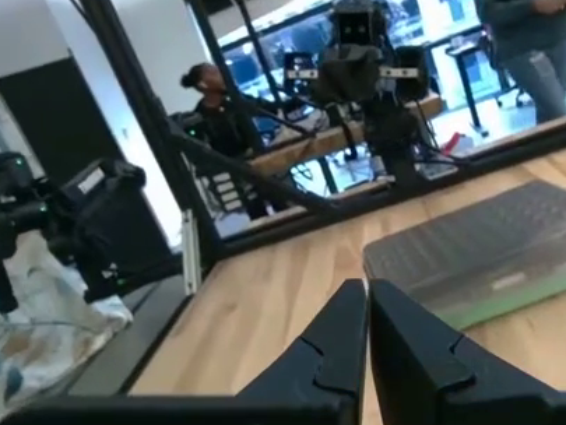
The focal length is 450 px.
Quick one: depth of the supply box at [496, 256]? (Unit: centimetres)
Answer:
Approximately 35.7 centimetres
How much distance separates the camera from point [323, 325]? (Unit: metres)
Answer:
Approximately 0.078 metres
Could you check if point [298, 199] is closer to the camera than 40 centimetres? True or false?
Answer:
False
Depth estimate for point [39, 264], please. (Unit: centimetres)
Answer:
Approximately 273.3 centimetres
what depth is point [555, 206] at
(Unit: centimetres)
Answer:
Approximately 38.4 centimetres
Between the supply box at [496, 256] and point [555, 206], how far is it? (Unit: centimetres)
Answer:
Approximately 8.6 centimetres
